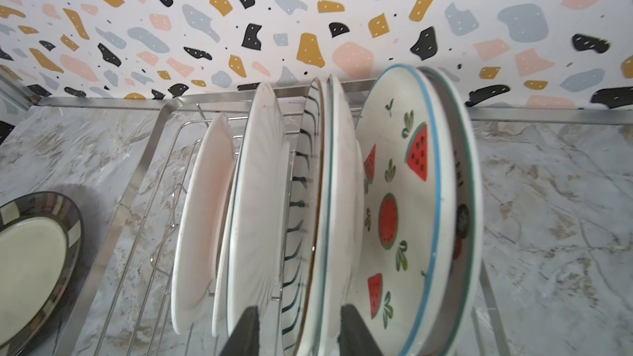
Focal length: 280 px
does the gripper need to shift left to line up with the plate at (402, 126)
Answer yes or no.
no
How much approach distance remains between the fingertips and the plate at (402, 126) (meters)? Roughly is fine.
The plate at (402, 126) lies ahead of the gripper tips, along the gripper axis, by 0.14 m.
